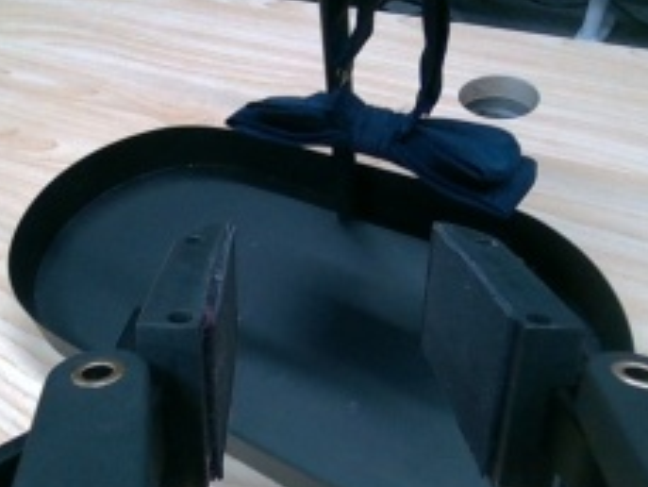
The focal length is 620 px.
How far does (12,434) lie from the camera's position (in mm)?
260

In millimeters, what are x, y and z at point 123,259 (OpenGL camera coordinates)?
(-109, -9, -326)

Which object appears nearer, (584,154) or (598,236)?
(598,236)

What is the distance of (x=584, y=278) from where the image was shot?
10.52 inches

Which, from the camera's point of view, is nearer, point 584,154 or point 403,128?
point 403,128

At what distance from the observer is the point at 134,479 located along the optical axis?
55 millimetres

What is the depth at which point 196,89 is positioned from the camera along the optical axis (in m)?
0.44

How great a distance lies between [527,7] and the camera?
1719mm

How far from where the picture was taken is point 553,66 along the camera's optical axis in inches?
16.57

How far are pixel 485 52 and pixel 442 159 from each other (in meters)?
0.26

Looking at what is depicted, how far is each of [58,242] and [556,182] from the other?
0.28m

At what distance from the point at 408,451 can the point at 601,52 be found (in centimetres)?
31.7

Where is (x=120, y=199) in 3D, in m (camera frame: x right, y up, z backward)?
(-0.122, 0.026, -0.360)

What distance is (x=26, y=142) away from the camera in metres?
0.41

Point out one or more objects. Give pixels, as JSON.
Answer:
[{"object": "dark navy fabric bow tie", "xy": [386, 140]}]

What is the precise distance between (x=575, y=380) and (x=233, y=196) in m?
0.29

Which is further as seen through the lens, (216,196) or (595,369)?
(216,196)

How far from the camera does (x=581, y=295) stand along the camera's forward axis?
0.27m
